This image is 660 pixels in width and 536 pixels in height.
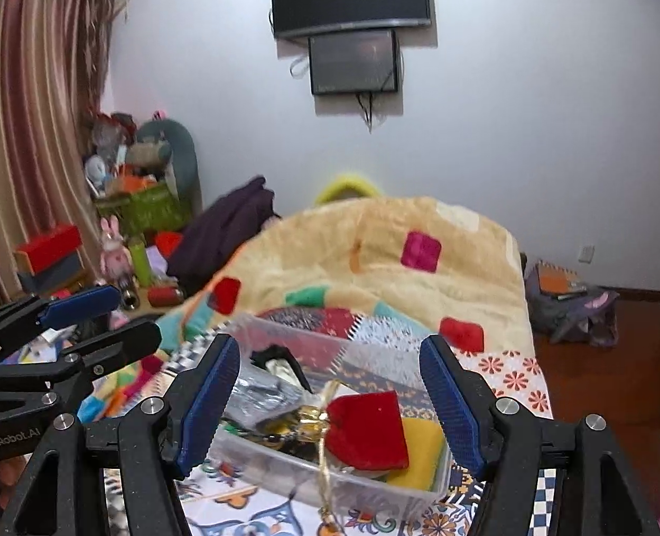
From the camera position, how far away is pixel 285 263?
79.8cm

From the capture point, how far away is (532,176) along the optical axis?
1271 millimetres

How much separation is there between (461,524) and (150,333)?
0.297 meters

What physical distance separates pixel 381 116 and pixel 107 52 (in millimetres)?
1949

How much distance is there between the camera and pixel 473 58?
3.646ft

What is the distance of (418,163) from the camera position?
142.7cm

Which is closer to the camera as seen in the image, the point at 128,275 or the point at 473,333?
the point at 473,333

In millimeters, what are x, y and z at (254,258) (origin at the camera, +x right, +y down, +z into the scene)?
(-191, -23, 817)

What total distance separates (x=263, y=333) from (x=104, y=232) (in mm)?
993

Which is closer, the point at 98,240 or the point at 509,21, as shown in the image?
the point at 509,21

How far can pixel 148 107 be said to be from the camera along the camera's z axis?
166.2cm

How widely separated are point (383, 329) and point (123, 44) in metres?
2.389

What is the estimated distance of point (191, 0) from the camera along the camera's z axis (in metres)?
1.271

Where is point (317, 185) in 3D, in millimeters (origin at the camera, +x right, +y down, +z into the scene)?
(-64, -417, 1626)

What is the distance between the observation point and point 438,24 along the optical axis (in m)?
1.079

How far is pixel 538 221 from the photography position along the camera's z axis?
4.451ft

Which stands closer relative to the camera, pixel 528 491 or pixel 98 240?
pixel 528 491

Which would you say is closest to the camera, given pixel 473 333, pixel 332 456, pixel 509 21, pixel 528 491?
pixel 528 491

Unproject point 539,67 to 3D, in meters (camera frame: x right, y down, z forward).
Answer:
(0.934, -0.879, 1.023)

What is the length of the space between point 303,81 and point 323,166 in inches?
17.31

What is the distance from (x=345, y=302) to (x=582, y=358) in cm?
117.3

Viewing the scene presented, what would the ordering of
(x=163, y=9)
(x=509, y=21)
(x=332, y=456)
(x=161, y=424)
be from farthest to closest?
(x=163, y=9), (x=509, y=21), (x=332, y=456), (x=161, y=424)

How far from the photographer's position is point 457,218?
76.1cm
